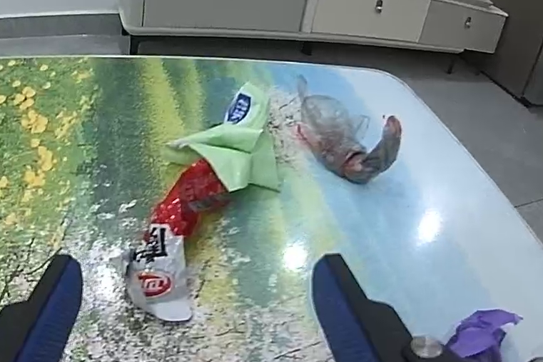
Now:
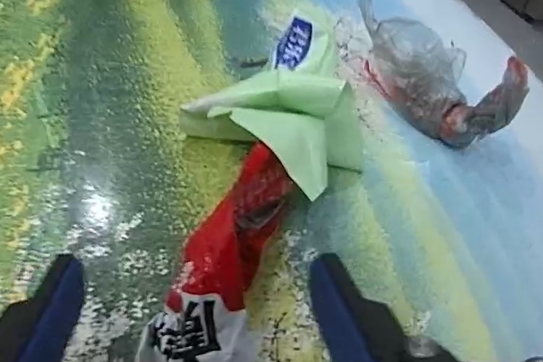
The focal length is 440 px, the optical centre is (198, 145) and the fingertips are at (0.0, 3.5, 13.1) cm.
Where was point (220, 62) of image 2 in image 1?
[199, 122]
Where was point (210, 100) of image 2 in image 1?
[183, 139]
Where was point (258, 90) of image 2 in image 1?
[213, 134]
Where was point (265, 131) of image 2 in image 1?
[211, 158]
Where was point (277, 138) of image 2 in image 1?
[217, 162]
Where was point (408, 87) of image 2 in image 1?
[323, 141]
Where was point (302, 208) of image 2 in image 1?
[234, 207]
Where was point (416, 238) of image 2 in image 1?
[309, 233]
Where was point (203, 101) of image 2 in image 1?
[179, 140]
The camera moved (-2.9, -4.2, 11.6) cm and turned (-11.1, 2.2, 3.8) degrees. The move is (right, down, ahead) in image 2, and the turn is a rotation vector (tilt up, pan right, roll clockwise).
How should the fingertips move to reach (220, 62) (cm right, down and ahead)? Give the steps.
Same point in image 1: (199, 122)
Lens distortion: small
Corrected for the turn = (199, 122) rotated by (11.1, -2.2, -3.8) degrees = (177, 35)
Disparity in x = 177 − 220 = -43 px
Pixels from centre = 177 − 198 = -21 px
Depth = (focal length × move right − pixels from centre × move ahead) / disparity = (440 × (-2.9) − (-21) × 11.6) / (-43) = (-1276 − (-243.6)) / (-43) = -1032.4 / (-43) = 24.0 cm
Right of the camera = (x − centre x) × depth / focal length = (220 − 198) × 24.0 / 440 = 1.2 cm
Down from the camera = (y − centre y) × depth / focal length = (62 − 145) × 24.0 / 440 = -4.5 cm
From the fingertips = (right, down, depth) − fingertips = (1.2, -4.5, 24.0) − (0.0, 3.5, 13.1) = (1.2, -8.0, 10.9) cm
If I closed now, would that point be between the fingertips? no
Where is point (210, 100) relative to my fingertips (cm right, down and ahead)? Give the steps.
Same point in image 1: (183, 139)
Lens distortion: small
Corrected for the turn = (183, 139) rotated by (11.1, -2.2, -3.8) degrees = (162, 54)
Disparity in x = 162 − 210 = -48 px
Pixels from centre = 162 − 198 = -36 px
Depth = (focal length × move right − pixels from centre × move ahead) / disparity = (440 × (-2.9) − (-36) × 11.6) / (-48) = (-1276 − (-417.6)) / (-48) = -858.4 / (-48) = 17.9 cm
Right of the camera = (x − centre x) × depth / focal length = (210 − 198) × 17.9 / 440 = 0.5 cm
Down from the camera = (y − centre y) × depth / focal length = (100 − 145) × 17.9 / 440 = -1.8 cm
From the fingertips = (right, down, depth) − fingertips = (0.5, -1.8, 17.9) − (0.0, 3.5, 13.1) = (0.5, -5.3, 4.8) cm
If I closed now, would that point be between the fingertips? no
